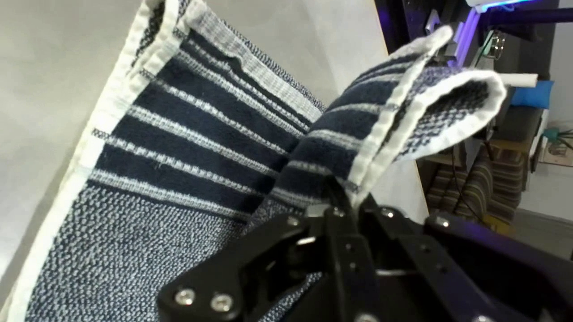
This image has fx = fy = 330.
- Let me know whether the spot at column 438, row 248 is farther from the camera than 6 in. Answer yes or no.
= no
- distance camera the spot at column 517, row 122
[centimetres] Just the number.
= 289.9
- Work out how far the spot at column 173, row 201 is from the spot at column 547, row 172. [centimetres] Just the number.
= 403.8
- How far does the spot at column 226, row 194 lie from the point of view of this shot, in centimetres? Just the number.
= 23.8
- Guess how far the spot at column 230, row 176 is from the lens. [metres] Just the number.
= 0.237
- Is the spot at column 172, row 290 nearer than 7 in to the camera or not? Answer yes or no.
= yes
